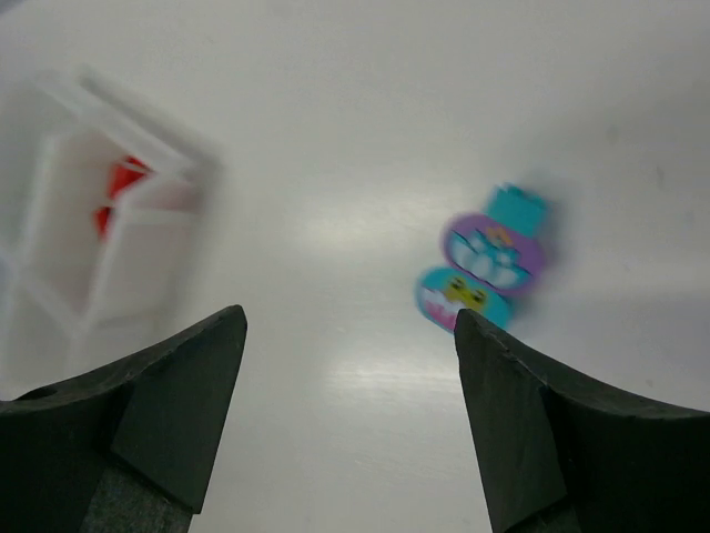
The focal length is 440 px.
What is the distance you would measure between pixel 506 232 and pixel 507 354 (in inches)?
6.45

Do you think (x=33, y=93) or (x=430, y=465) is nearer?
(x=430, y=465)

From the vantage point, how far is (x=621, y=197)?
251mm

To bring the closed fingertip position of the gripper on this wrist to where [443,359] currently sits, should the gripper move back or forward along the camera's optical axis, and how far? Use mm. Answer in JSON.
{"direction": "forward", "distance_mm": 158}

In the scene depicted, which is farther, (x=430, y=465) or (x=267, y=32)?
(x=267, y=32)

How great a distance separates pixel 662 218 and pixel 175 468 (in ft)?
0.872

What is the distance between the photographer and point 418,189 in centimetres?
30.6

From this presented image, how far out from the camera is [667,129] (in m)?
0.238

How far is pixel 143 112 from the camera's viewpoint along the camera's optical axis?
0.424 m

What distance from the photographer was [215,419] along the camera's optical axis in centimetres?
12.5

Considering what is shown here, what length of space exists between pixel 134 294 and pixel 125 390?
38.9 cm

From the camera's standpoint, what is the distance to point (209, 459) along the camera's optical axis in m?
0.120

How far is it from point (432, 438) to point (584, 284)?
5.96 inches

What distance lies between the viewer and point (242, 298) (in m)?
0.387

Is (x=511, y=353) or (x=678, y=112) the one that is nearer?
(x=511, y=353)

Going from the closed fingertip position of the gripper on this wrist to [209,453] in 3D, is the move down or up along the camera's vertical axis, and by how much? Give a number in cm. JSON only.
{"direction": "down", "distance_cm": 3.4}

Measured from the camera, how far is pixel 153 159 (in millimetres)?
367

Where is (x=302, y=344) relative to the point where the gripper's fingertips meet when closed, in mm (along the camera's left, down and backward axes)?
(46, 48, -213)

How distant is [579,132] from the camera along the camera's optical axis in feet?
0.844

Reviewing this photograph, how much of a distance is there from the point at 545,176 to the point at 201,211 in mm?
294

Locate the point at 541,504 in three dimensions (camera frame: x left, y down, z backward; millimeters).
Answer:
(-32, 43, -77)

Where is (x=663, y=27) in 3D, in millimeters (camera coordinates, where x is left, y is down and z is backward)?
(-164, -129, -235)

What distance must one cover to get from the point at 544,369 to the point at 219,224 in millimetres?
350

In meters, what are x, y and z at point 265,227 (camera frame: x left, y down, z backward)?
(0.083, -0.032, -0.369)

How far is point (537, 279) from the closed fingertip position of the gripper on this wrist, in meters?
0.171

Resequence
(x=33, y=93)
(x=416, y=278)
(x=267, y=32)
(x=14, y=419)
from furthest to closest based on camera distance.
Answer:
(x=33, y=93) → (x=267, y=32) → (x=416, y=278) → (x=14, y=419)

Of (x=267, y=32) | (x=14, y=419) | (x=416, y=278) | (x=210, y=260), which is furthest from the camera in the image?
(x=210, y=260)
